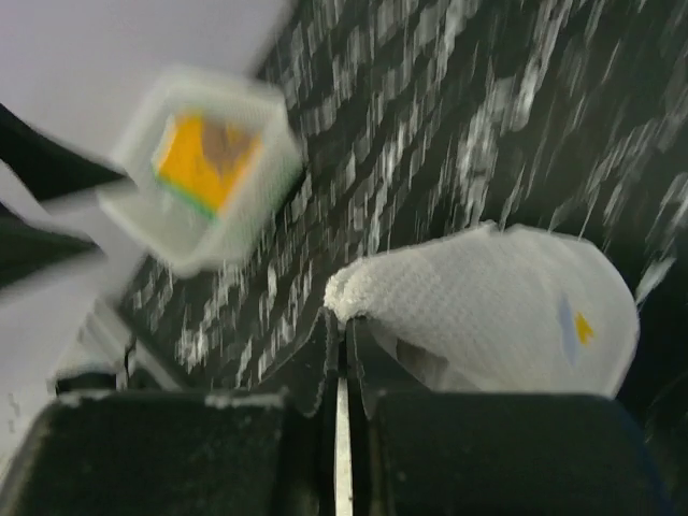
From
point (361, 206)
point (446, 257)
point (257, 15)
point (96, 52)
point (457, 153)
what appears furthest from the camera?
point (257, 15)

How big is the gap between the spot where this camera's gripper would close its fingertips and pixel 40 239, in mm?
194

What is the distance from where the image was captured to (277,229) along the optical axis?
1.865ft

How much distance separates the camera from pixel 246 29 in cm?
74.9

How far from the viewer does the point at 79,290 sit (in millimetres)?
773

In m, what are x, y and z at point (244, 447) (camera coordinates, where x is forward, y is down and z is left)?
(0.032, 0.014, 0.008)

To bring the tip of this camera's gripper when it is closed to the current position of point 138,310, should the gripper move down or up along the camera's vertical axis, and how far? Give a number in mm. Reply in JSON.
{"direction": "down", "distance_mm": 59}

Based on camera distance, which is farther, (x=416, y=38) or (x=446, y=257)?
(x=416, y=38)

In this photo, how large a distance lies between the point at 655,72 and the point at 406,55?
10.65 inches

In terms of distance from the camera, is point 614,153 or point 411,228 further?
point 411,228

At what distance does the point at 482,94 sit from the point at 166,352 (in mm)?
553

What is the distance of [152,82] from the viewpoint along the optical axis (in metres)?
0.72

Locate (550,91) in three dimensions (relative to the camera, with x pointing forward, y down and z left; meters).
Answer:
(0.417, -0.171, -0.203)

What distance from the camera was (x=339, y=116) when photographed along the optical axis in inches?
22.18

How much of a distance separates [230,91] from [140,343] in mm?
411

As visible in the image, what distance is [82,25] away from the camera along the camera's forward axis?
2.041ft

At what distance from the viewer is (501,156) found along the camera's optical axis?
427 millimetres

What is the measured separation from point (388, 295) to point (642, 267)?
29.3cm

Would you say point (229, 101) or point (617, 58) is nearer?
point (617, 58)

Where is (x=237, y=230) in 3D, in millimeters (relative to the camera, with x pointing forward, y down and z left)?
(578, -44, 153)

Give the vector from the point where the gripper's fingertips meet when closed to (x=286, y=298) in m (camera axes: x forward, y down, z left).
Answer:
(0.381, 0.025, 0.076)

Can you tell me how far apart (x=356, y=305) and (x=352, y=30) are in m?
0.57

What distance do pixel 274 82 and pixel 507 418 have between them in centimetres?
70.1

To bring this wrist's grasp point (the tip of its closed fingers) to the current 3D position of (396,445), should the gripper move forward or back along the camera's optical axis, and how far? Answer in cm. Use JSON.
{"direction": "back", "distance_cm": 11.6}

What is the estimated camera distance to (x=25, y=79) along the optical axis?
603 mm

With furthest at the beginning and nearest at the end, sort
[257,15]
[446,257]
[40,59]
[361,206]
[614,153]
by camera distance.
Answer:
[257,15], [40,59], [361,206], [614,153], [446,257]

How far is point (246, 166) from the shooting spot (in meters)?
0.55
